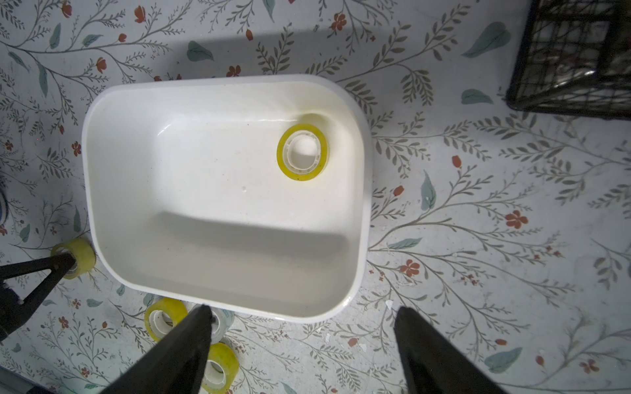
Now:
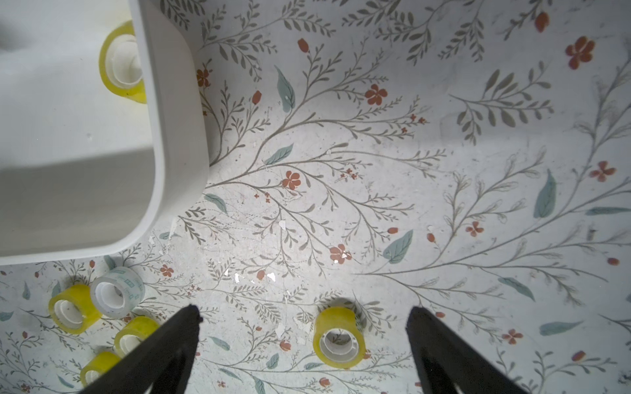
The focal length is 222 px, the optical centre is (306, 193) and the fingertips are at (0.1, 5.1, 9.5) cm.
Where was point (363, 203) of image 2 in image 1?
[477, 309]
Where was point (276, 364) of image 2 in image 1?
out of view
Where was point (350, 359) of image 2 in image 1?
out of view
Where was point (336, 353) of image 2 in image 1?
out of view
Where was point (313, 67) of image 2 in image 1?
[460, 181]
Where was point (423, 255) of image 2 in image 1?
[527, 374]
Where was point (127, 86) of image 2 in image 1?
[298, 172]
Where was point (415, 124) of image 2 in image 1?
[549, 255]
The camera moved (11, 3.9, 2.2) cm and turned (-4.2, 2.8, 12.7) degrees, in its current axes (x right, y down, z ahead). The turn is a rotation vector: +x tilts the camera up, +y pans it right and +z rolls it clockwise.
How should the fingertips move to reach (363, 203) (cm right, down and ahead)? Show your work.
Match in image 1: (477, 309)
Lens distortion: small
Without the rotation = (477, 309) rotated by (4.2, -2.8, -12.7) degrees = (474, 249)
Disparity in x = 474 - 363 = 111 px
Pixels from centre = 474 - 306 = 168 px
Depth = (focal length * move right - pixels from centre * move ahead) / disparity = (222 * 11 - 168 * 2.2) / 111 = (2442 - 369.6) / 111 = 2072.4 / 111 = 18.7 cm
Right of the camera = (x - centre x) * depth / focal length = (363 - 306) * 18.7 / 222 = 4.8 cm
Down from the camera = (y - centre y) * depth / focal length = (203 - 193) * 18.7 / 222 = 0.8 cm
Offset = (right, down, depth) - fingertips = (4.8, 0.8, 18.7) - (0.1, 5.1, 9.5) = (4.7, -4.3, 9.2) cm
Between the fingers? no
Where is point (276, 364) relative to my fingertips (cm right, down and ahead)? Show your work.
Match in image 1: out of view, so can't triangulate
Depth by eye: about 24.2 cm
Right of the camera: about -3.3 cm
Down from the camera: about 17.5 cm
Offset = (right, down, depth) - fingertips = (-3.3, 17.5, 24.2) - (0.1, 5.1, 9.5) = (-3.4, 12.4, 14.7) cm
Between the fingers? no
